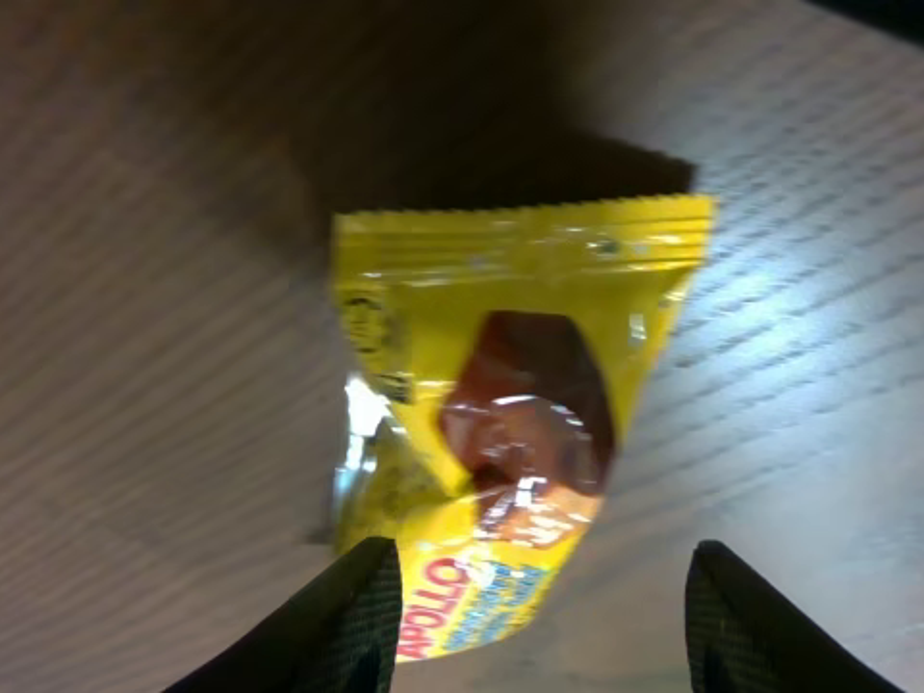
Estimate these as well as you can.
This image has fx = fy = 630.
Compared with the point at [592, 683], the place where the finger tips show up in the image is higher.
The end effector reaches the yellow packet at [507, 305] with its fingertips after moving 0 centimetres to the left, 4 centimetres up and 1 centimetre forward.
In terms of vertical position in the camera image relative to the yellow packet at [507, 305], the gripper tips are further down.
